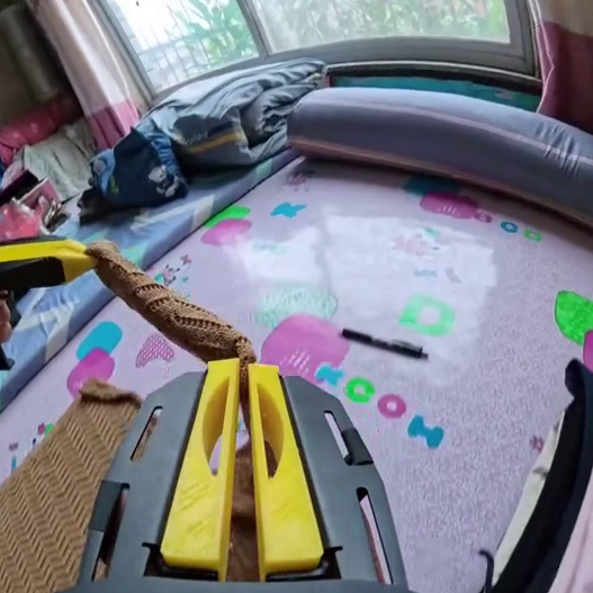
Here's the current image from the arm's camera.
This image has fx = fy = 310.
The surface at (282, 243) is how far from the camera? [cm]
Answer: ~70.4 centimeters
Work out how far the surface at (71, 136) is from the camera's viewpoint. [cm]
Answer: ~162.7 centimeters
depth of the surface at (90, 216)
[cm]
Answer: ~101.3 centimeters
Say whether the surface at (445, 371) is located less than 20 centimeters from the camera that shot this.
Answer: no
